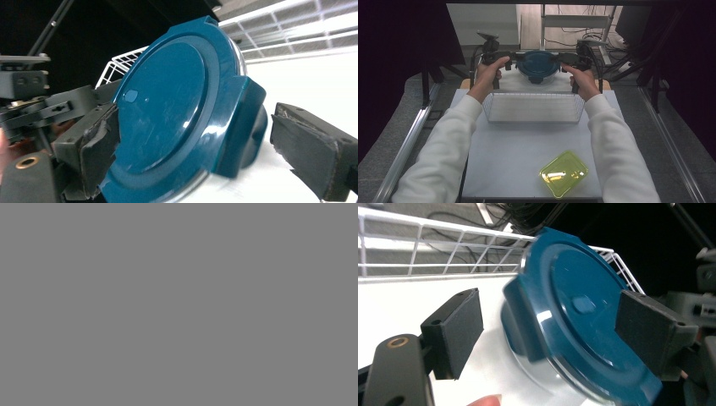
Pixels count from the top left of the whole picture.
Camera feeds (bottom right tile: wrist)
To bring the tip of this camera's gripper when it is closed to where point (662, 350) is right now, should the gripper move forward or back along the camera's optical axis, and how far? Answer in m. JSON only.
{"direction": "back", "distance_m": 0.036}

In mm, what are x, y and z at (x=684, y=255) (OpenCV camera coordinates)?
(809, -268, 998)

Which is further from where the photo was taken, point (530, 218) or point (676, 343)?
point (530, 218)

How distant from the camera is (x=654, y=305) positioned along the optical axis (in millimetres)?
81

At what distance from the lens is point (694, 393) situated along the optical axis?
0.197 ft

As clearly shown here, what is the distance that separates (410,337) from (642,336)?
9.6 centimetres

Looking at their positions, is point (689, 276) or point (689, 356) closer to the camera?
point (689, 356)

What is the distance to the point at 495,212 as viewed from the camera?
1727 millimetres

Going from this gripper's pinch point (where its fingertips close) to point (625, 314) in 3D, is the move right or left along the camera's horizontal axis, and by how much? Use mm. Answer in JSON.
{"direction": "right", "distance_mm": 42}

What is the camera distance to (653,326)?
77 mm

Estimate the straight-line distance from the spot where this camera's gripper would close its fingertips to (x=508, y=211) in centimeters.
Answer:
179.0

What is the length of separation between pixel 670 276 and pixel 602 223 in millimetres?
529

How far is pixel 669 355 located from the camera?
70 millimetres

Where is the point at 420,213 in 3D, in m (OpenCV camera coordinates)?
(-0.771, -0.600, 1.197)

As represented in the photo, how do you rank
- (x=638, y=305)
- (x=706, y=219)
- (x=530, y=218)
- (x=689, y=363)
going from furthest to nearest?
(x=530, y=218), (x=706, y=219), (x=638, y=305), (x=689, y=363)

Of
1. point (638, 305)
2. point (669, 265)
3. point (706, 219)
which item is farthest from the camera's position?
point (669, 265)

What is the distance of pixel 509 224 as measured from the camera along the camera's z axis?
1.747 metres

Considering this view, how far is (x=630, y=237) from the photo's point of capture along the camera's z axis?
3.737 ft

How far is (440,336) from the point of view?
0.065 metres

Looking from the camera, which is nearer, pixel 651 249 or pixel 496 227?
pixel 651 249

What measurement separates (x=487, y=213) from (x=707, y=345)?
186.3 cm

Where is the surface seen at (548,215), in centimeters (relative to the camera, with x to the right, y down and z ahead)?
(8.5, -66.5, 137.4)

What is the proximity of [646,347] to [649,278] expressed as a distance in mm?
1240

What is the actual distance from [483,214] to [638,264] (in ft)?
4.311

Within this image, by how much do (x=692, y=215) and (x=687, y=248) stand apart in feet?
0.544

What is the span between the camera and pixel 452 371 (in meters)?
0.073

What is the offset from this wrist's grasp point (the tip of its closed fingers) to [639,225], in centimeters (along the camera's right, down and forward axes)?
(60.9, -46.9, 98.1)
